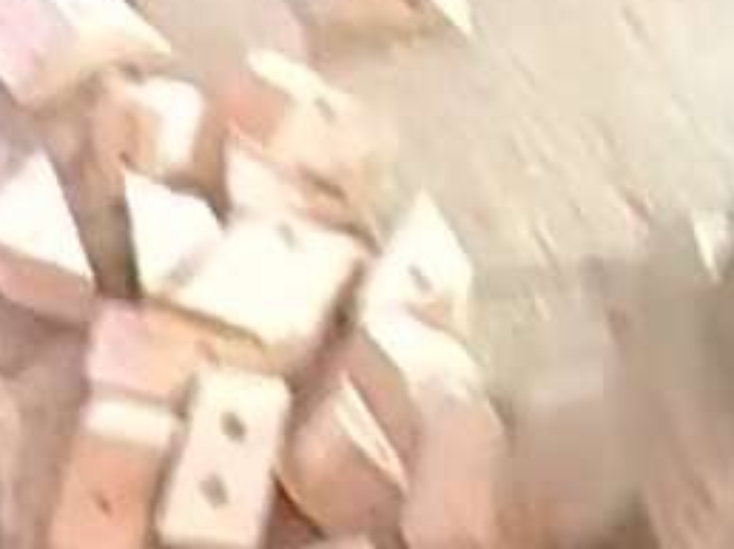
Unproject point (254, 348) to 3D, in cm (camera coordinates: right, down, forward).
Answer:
(-4.6, 3.0, 70.0)

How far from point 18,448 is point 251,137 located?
0.210 meters

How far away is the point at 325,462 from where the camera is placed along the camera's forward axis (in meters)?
0.666

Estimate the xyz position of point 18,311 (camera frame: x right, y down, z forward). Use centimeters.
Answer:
(-15.8, 1.7, 78.0)

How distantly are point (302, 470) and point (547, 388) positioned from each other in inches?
4.25

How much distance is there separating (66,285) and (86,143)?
0.512 ft

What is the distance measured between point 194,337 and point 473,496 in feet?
0.455

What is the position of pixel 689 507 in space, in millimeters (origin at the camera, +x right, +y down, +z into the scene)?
(97, 70, 515)

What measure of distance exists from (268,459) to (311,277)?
0.387ft

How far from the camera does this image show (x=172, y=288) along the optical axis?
28.70 inches

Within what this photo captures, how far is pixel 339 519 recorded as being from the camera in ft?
2.172

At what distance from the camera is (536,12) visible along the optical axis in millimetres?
1066

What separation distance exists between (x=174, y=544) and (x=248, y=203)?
20.3 cm

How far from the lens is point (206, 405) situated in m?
0.677

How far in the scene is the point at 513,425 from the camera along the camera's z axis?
27.55 inches

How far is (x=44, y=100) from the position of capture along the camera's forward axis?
35.51 inches

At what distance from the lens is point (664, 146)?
917 mm

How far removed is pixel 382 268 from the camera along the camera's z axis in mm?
744
